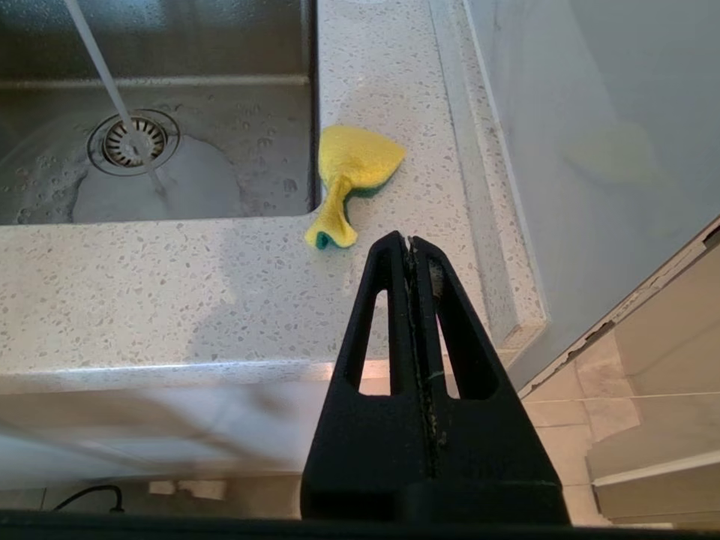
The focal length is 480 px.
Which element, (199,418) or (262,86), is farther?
(262,86)

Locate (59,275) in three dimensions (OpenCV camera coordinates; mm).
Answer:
(-165, 3, 263)

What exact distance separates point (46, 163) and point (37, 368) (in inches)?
18.29

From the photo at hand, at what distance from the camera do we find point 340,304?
0.268 m

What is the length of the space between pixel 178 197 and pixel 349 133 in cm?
34.4

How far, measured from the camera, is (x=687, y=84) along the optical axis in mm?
143

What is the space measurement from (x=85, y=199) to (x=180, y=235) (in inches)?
15.06

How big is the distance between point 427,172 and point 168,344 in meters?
0.187

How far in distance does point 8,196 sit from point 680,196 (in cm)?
68.3

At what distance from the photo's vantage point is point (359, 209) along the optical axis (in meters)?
0.299

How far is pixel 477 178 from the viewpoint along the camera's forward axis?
0.277 metres

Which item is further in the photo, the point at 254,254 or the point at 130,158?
the point at 130,158

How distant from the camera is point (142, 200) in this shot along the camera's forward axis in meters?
0.580

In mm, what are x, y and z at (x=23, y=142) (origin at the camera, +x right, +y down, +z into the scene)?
(-434, -164, 616)

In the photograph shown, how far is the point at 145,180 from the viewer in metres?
0.594

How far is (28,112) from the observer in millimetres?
638

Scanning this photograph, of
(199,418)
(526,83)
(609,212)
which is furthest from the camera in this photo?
(199,418)

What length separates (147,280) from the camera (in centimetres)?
26.6

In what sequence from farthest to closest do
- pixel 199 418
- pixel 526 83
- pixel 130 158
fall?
pixel 130 158 > pixel 199 418 > pixel 526 83

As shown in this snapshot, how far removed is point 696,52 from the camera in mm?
139

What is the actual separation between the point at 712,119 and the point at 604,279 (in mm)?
68

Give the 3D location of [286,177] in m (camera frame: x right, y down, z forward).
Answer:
(-0.092, -0.114, 0.595)
